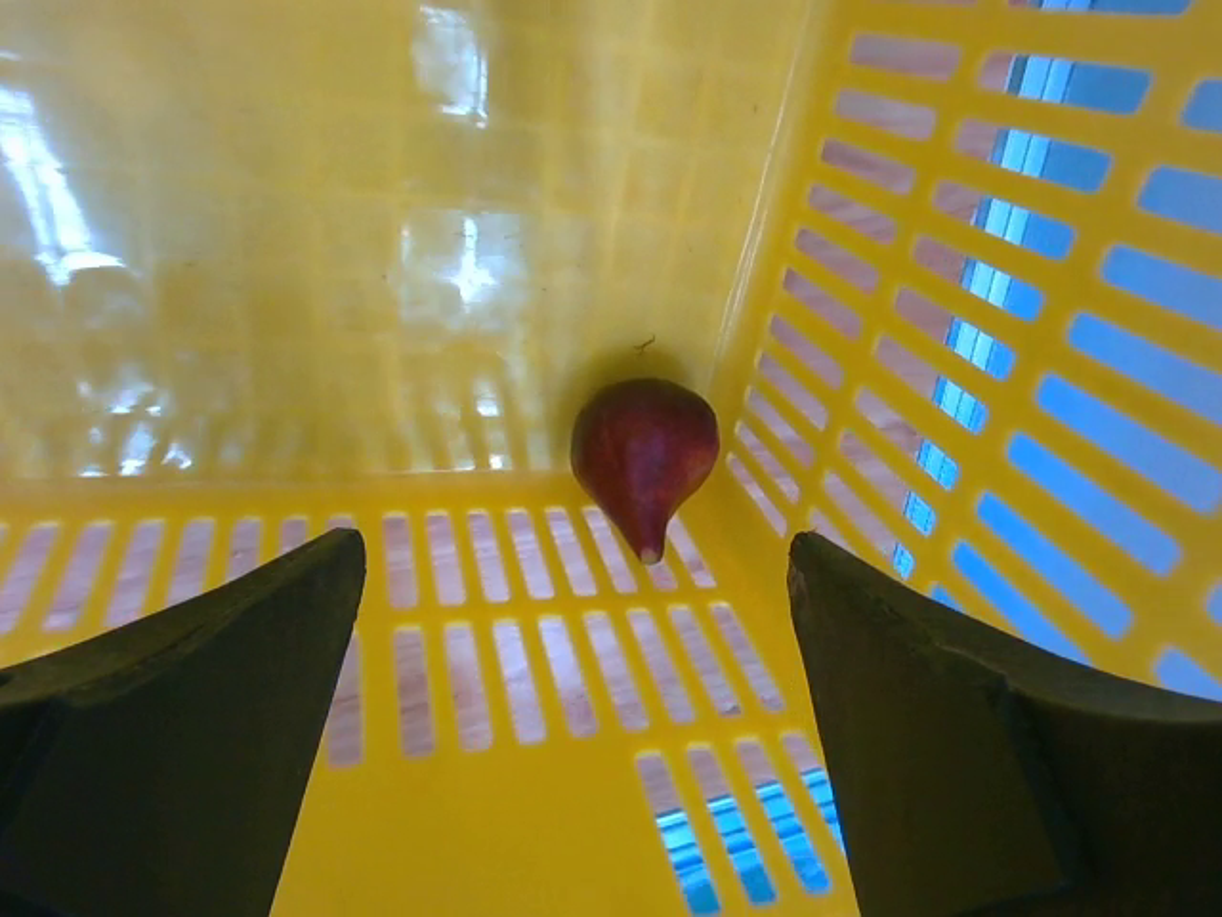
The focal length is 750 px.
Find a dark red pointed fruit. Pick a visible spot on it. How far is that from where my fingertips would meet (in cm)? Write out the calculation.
Where the fingertips would meet: at (573, 551), depth ≈ 14.9 cm
Dark red pointed fruit: at (644, 455), depth ≈ 23.9 cm
Forward = object depth − fingertip depth = 23.9 − 14.9 = 9.0 cm
Right of the fingertips ≈ 1.9 cm
Down from the fingertips ≈ -1.9 cm
Total distance = √(forward² + right² + down²) = √(9.0² + 1.9² + (-1.9)²) = 9.4 cm
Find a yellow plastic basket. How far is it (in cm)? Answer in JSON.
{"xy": [230, 287], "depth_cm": 21.3}
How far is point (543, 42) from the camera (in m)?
0.20
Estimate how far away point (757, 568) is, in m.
0.26
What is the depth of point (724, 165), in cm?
23.2
